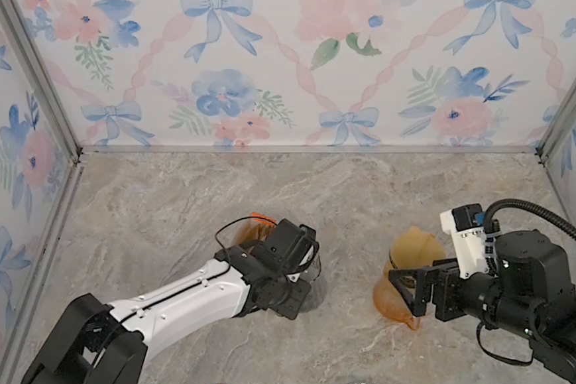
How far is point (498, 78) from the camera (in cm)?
113.7
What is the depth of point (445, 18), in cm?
102.4
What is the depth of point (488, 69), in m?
1.127
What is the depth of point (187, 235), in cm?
108.3
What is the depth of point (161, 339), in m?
0.506
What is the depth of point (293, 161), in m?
1.228
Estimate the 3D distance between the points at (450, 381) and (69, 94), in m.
1.017
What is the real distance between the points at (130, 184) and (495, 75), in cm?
88.4
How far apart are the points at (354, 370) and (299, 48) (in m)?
0.668
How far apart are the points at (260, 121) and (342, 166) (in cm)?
23.1
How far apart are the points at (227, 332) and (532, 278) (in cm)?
57.5
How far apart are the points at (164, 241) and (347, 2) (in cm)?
62.6
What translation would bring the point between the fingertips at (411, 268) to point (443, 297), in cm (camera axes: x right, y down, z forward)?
1.1, 2.1, -10.8
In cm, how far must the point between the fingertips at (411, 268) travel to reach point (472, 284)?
11.9
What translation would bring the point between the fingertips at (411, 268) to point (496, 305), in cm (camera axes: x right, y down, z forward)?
6.3, 2.4, -14.3
